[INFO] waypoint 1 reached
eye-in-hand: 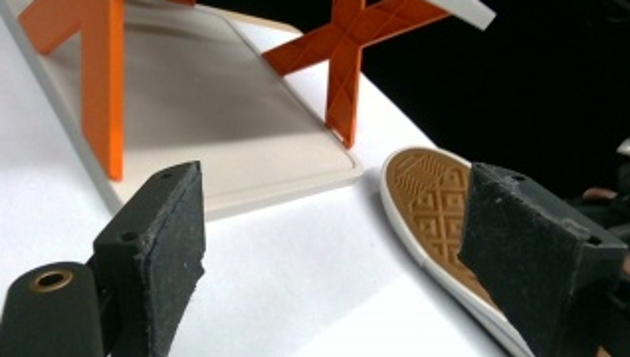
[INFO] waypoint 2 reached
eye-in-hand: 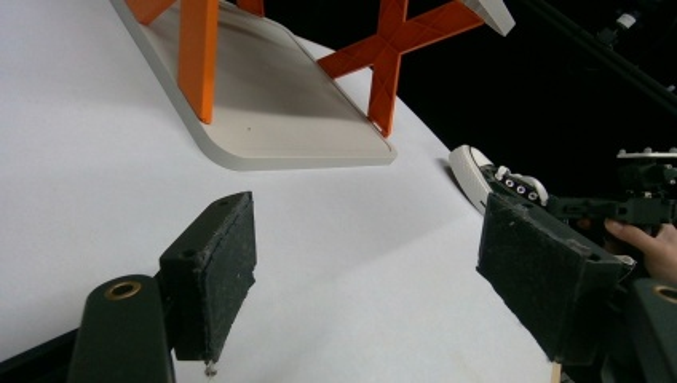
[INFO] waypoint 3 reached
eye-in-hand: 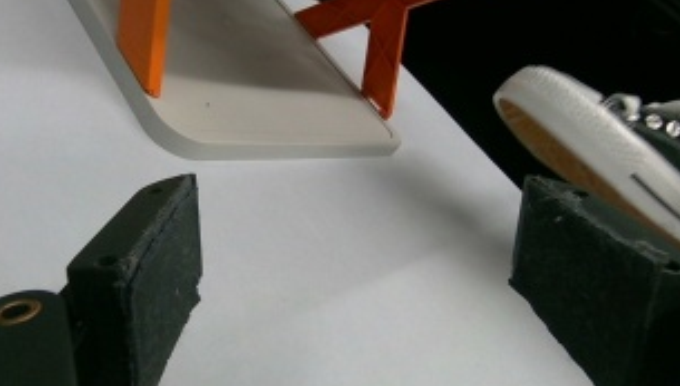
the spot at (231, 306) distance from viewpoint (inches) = 7
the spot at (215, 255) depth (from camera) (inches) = 8
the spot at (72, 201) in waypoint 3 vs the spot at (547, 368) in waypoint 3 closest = spot at (72, 201) in waypoint 3
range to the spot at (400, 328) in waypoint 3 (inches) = 10
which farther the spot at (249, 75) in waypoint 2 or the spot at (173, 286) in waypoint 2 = spot at (249, 75) in waypoint 2
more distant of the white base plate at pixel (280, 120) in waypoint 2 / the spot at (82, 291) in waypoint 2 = white base plate at pixel (280, 120) in waypoint 2
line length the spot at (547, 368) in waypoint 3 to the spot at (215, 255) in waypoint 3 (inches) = 9
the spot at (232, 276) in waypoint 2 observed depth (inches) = 3
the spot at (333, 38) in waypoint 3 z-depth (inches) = 21
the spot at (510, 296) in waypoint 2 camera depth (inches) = 4
